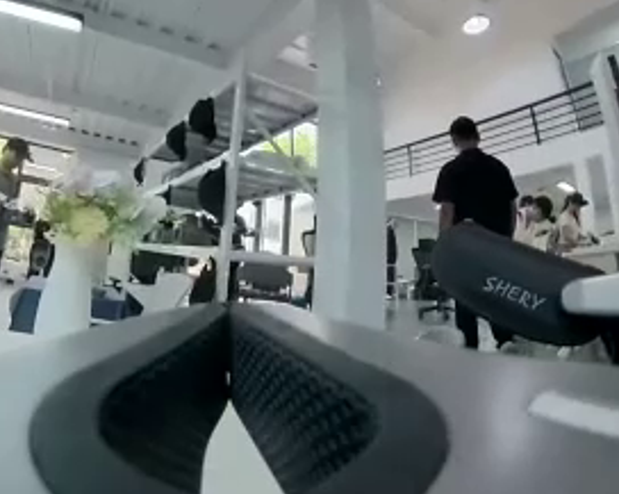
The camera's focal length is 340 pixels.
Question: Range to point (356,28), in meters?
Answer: 1.637

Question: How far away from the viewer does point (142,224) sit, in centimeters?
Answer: 58.1

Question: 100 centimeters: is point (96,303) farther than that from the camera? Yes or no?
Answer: Yes.

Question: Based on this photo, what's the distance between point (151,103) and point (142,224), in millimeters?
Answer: 4357

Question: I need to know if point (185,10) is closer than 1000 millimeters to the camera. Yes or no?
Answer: No.

